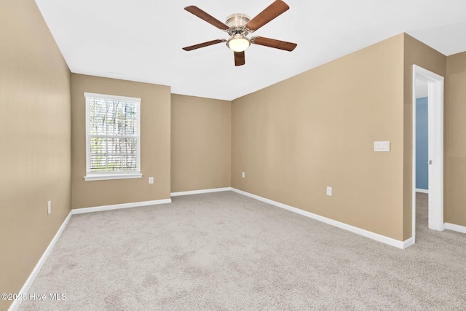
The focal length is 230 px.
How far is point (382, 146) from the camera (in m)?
2.738
